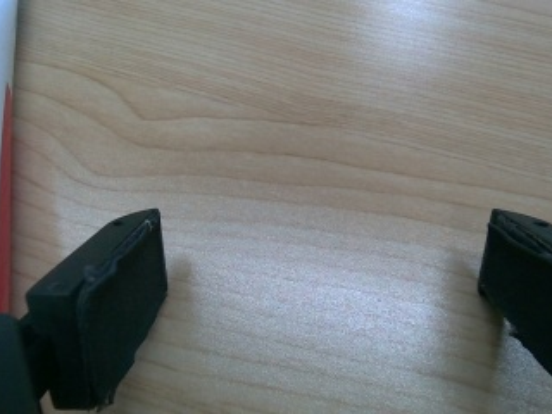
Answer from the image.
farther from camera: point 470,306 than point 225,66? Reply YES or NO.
NO
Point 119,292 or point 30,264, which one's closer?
Point 119,292
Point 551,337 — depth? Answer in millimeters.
67 millimetres
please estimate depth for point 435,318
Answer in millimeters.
97 millimetres
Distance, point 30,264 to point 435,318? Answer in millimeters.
113 millimetres
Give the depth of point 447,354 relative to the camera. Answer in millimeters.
93 millimetres
